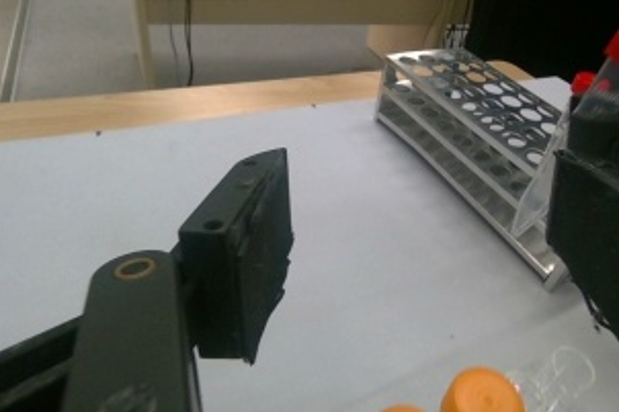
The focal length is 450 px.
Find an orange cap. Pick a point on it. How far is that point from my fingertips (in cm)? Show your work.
Where the fingertips would meet: pixel (414, 181), depth ≈ 11.2 cm
Orange cap: pixel (482, 396), depth ≈ 11.9 cm
Forward = object depth - fingertip depth = 11.9 - 11.2 = 0.7 cm
Right of the fingertips ≈ 1.9 cm
Down from the fingertips ≈ 5.8 cm
Distance = sqrt(forward^2 + right^2 + down^2) = sqrt(0.7^2 + 1.9^2 + 5.8^2) = 6.1 cm
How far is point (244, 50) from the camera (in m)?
2.210
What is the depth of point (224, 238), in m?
0.070
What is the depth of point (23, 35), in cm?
197.0
